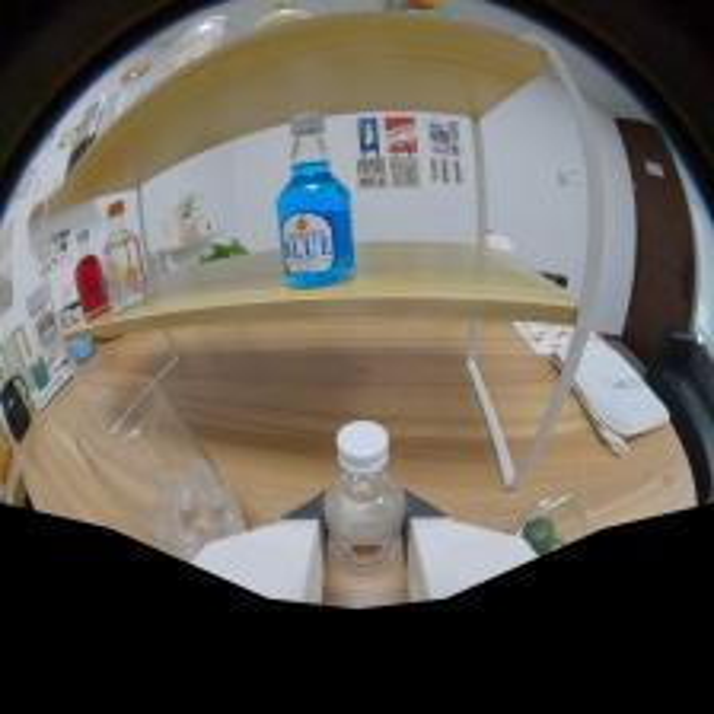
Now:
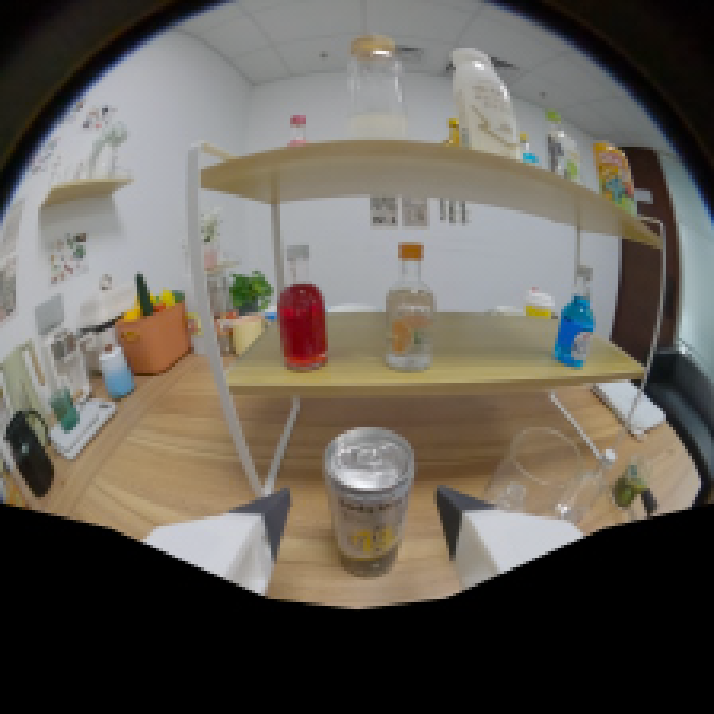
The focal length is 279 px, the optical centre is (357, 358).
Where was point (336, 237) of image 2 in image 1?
hidden
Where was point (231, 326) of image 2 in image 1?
hidden
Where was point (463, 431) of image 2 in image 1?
[301, 395]
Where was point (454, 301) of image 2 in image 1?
hidden
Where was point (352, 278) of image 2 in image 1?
hidden
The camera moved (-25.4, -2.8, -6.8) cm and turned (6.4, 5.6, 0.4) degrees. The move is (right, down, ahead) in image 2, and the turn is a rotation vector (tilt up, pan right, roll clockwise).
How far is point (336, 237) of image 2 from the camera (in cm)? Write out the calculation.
Same point in image 1: hidden, so can't triangulate
Depth by eye: about 184.2 cm
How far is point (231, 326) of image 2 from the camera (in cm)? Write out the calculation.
Same point in image 1: hidden, so can't triangulate
Depth by eye: about 61.5 cm
